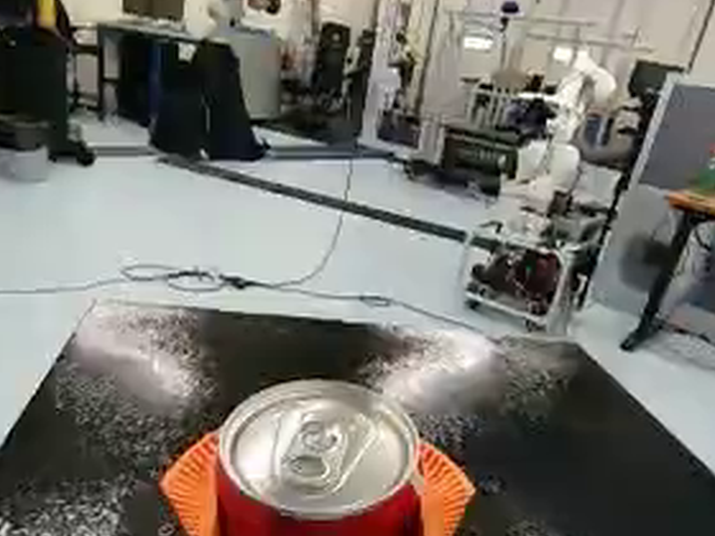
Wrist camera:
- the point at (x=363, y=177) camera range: 625 centimetres
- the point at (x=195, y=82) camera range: 560 centimetres
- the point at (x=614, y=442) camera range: 45 centimetres
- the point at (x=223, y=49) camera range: 557 centimetres
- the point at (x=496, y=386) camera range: 51 centimetres
